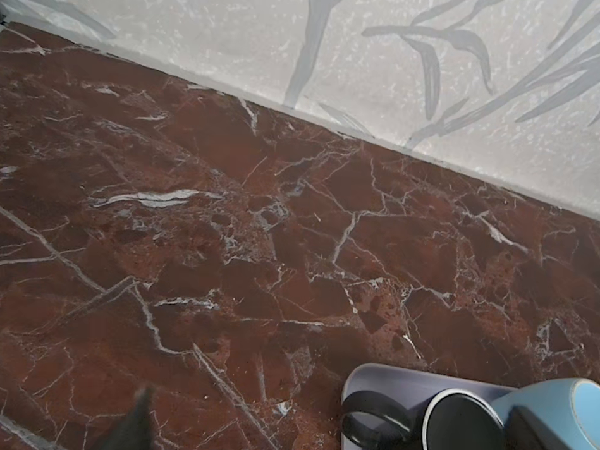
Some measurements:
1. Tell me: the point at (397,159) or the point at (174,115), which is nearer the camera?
The point at (174,115)
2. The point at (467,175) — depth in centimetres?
~65.6 centimetres
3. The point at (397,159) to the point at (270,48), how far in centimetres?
~23.5 centimetres
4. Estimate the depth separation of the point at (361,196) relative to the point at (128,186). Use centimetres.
~10.7 centimetres
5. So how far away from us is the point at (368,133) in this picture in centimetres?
~66.0 centimetres
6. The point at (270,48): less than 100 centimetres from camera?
Yes
